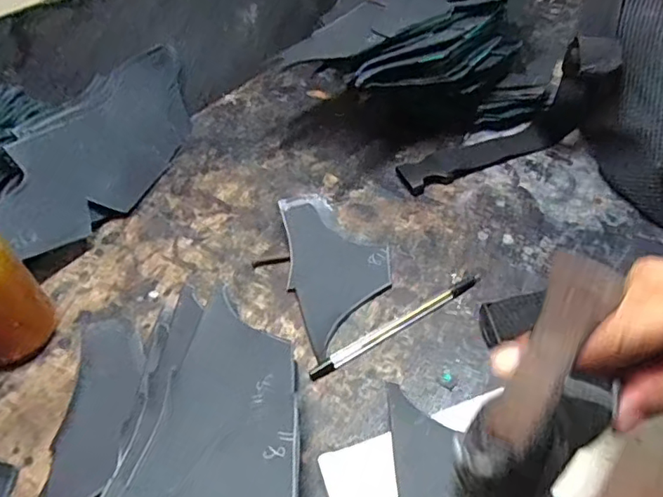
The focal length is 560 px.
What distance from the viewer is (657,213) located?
1.386ft

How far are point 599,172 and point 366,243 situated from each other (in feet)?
0.720

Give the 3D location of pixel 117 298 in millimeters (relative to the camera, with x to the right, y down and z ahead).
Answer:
(-168, 39, 465)

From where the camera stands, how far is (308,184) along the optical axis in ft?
1.744

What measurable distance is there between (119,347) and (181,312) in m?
0.048

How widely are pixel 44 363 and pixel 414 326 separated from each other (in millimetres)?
268

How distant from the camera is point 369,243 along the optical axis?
45.8 cm

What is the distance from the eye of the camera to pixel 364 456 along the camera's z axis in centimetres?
31.7

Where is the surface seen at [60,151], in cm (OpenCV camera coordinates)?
(-23.5, -8.5, 51.0)

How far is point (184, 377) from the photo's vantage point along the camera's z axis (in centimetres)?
35.7

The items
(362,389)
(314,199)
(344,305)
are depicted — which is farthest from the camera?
(314,199)

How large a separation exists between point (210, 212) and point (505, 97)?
0.999ft

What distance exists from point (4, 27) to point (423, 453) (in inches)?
19.69

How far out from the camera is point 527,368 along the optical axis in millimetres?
194

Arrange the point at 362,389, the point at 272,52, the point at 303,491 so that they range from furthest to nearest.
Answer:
the point at 272,52 → the point at 362,389 → the point at 303,491

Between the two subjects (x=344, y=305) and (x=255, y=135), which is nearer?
(x=344, y=305)

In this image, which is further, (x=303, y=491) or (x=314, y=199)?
(x=314, y=199)

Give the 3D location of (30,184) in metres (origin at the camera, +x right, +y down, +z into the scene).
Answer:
(-0.245, -0.053, 0.482)

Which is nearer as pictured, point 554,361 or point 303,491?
point 554,361

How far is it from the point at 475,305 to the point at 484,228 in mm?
82

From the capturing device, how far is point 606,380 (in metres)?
0.216

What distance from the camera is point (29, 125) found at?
1.645 ft

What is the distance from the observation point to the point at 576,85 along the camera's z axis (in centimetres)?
45.0
